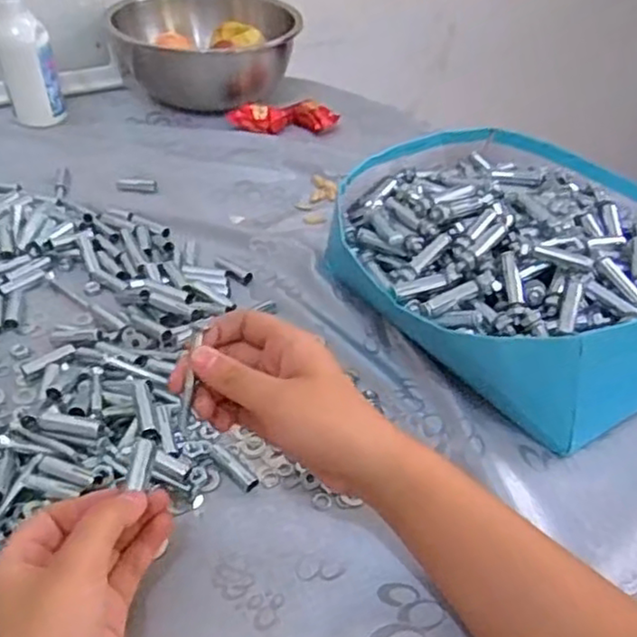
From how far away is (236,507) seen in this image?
0.42 m

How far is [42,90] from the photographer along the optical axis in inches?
32.02

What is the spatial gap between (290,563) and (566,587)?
0.510ft

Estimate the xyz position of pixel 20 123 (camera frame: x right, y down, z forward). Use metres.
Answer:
(-0.340, -0.219, 0.828)

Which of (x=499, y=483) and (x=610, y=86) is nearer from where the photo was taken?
(x=499, y=483)

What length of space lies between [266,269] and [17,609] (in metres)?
0.37

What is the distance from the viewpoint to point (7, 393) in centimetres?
49.2

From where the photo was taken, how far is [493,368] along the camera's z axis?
1.417 feet

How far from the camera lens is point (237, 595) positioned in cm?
37.0

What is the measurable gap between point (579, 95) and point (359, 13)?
1066mm

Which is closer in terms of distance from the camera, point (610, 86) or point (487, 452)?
point (487, 452)

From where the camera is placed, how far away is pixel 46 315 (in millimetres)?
560

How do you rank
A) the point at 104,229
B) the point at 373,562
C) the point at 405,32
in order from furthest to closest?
the point at 405,32, the point at 104,229, the point at 373,562

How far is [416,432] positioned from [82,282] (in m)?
0.32

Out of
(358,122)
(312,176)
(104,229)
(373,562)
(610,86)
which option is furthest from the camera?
(610,86)

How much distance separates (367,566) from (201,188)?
465mm

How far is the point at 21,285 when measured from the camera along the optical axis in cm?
58.4

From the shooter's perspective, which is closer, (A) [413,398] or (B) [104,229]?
(A) [413,398]

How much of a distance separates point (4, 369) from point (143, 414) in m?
0.14

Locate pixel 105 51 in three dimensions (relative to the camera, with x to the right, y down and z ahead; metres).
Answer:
(-0.276, -0.343, 0.946)

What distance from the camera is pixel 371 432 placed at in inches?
13.17

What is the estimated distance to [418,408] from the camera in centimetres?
47.7

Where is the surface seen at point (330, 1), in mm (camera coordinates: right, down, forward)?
(25, -512, 1166)
